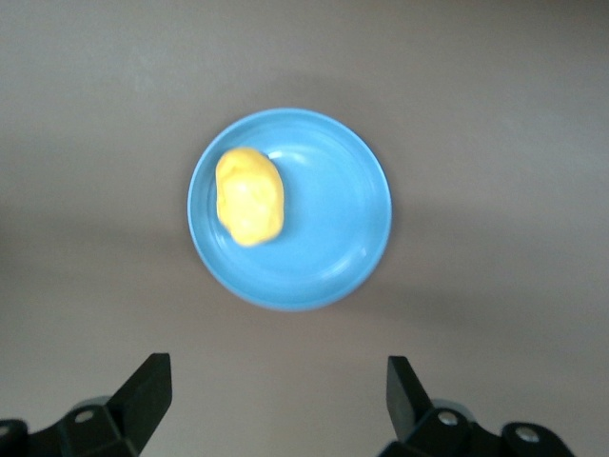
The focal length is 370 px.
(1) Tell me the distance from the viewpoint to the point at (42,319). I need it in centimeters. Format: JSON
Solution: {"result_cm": 41.9}
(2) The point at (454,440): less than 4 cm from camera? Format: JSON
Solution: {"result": false}
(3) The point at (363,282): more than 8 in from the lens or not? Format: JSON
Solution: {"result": true}
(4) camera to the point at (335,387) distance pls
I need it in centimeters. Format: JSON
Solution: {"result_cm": 42.9}
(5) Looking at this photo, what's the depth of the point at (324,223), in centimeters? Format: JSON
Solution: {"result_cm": 37.7}
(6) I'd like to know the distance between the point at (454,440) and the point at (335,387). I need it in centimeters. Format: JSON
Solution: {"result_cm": 35.7}
